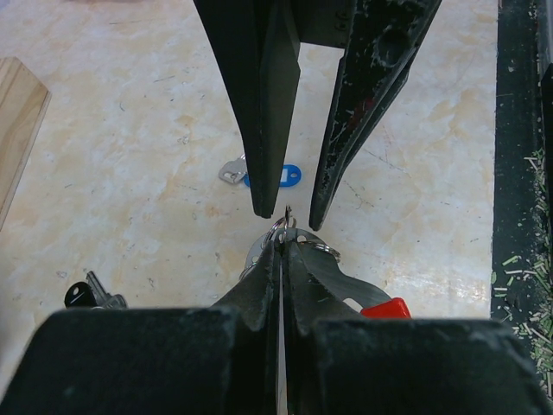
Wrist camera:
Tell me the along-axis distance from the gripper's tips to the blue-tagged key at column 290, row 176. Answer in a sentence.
Along the gripper's pointing direction, the blue-tagged key at column 290, row 176 lies ahead of the fingertips by 11.8 centimeters.
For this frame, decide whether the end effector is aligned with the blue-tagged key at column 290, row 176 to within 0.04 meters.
no
